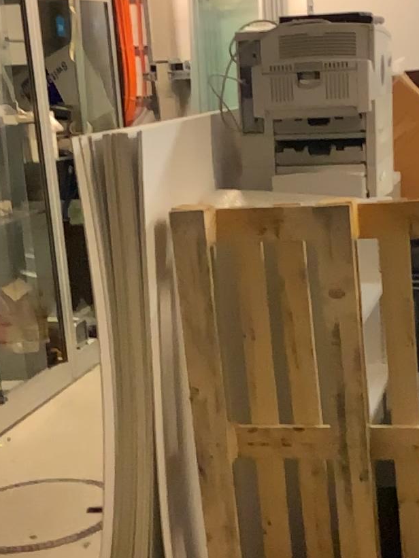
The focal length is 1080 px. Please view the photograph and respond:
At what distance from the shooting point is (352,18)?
120 inches

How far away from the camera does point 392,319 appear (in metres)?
2.50

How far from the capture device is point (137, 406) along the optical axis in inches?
107

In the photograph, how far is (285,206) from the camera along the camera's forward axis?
2.64m

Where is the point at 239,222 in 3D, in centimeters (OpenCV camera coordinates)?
(7, -14, 266)

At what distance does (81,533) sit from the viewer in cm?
365

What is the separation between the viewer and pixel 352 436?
8.75ft

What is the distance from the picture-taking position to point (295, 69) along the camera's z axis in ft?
9.69

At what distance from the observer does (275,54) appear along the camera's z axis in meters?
2.98

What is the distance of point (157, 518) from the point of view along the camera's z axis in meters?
2.78
